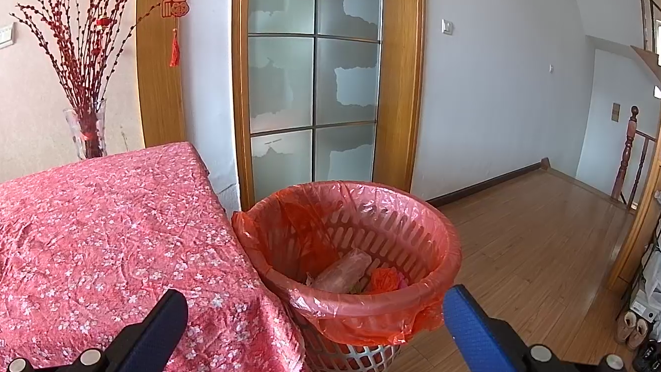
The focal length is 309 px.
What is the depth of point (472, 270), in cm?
146.0
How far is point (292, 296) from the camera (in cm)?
28.6
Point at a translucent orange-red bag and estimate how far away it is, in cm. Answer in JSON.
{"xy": [352, 247], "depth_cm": 55.2}
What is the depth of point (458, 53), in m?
1.635
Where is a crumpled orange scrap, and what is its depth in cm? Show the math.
Position in the image: (385, 279)
Opposite edges: (369, 281), (400, 281)
Apparent size = 400 - 369 = 31 px
Real size ~ 5.2 cm
Depth = focal length * real size / apparent size = 309 * 5.2 / 31 = 51.8 cm
